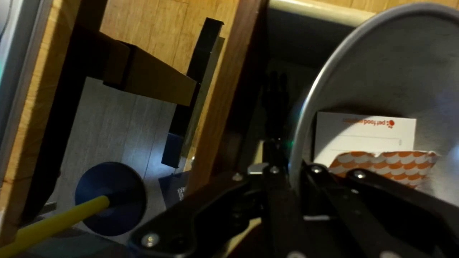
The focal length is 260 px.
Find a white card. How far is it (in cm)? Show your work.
Position in the image: (348, 133)
Edge pixels: (315, 138), (413, 145)
Apparent span = sqrt((413 - 315)**2 + (145 - 138)**2) = 98 px
Physical span ~ 8.0 cm
Distance from the camera = focal length * physical span / apparent span = 260 * 8.0 / 98 = 21.2 cm
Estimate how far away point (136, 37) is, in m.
1.21
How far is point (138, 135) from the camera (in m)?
1.25
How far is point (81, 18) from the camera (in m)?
0.38
